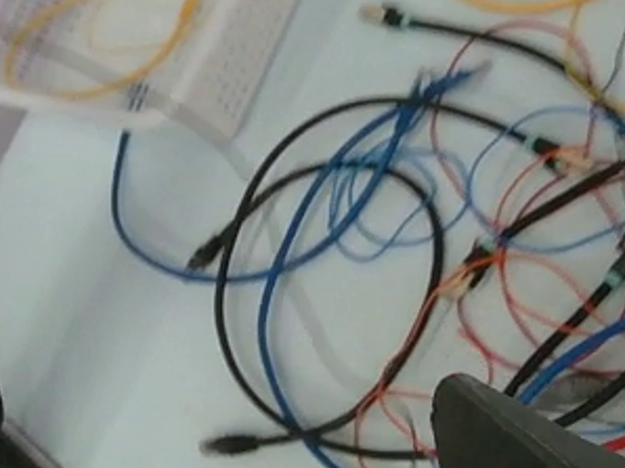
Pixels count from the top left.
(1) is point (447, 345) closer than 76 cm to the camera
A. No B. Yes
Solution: B
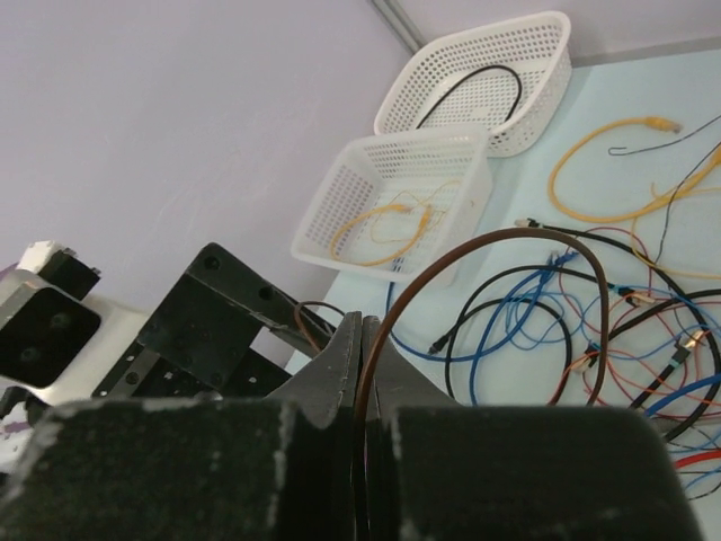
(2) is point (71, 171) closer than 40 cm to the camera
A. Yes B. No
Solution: B
